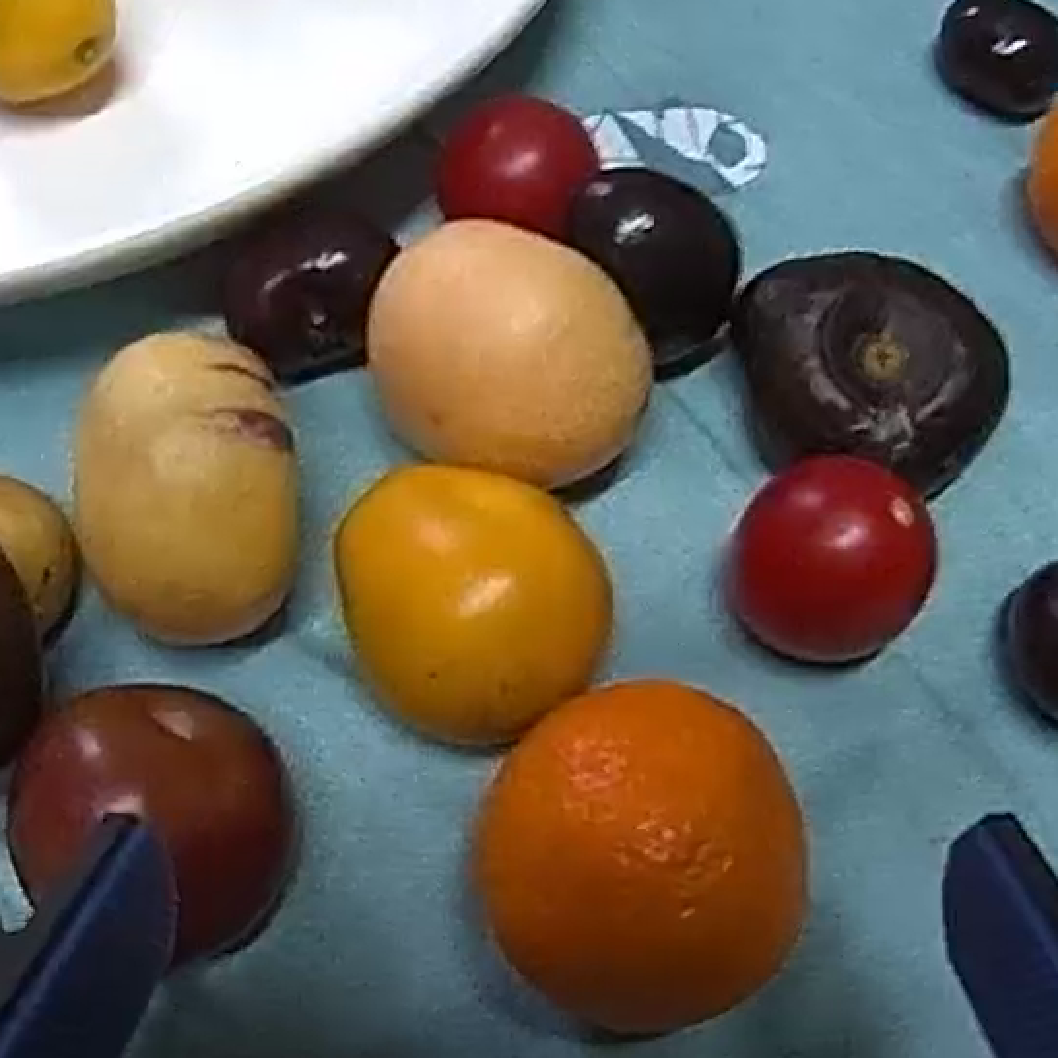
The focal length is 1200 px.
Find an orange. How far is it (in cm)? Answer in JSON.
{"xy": [643, 855], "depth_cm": 13.6}
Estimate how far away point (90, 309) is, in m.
0.207
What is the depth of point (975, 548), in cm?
19.8
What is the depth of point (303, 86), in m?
0.229
